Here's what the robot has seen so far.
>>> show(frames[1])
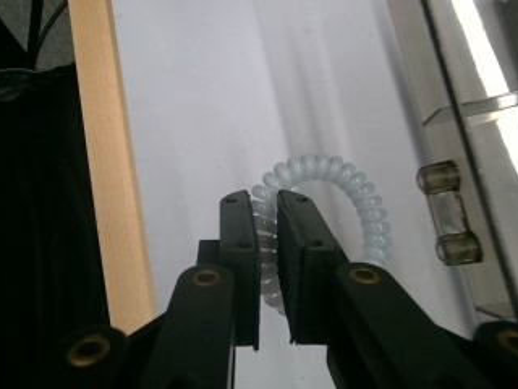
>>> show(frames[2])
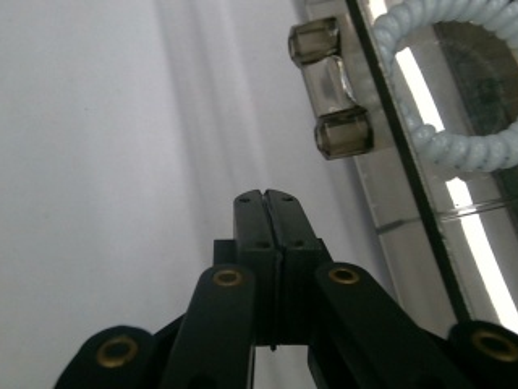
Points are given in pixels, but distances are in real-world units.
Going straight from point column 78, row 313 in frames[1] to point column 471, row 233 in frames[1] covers 25 centimeters.
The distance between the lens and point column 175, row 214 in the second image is 15 centimeters.
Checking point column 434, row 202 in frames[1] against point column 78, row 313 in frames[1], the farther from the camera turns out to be point column 78, row 313 in frames[1].
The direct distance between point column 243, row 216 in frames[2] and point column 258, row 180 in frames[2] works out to 7 centimeters.
